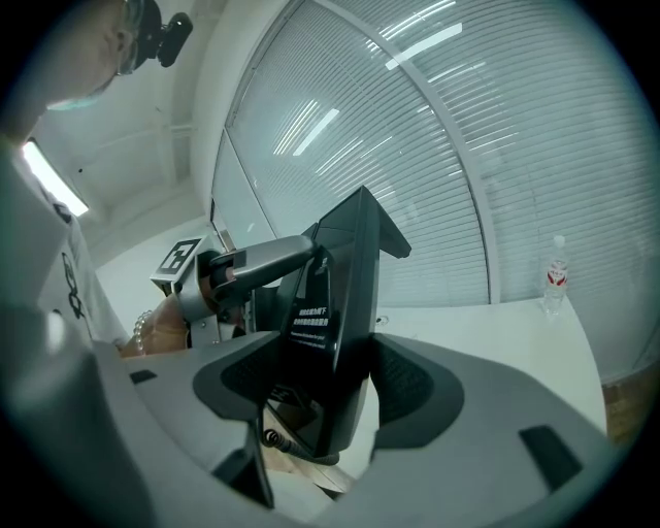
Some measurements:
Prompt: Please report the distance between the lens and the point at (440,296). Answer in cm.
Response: I'd estimate 56.0 cm.

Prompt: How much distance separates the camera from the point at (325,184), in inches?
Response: Maybe 26.4 in.

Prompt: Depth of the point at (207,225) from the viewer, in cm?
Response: Roughly 242.2 cm from the viewpoint.

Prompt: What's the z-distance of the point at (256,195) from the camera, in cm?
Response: Roughly 103.5 cm.

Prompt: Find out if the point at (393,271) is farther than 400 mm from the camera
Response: Yes

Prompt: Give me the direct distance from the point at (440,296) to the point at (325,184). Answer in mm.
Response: Roughly 703 mm in a straight line.

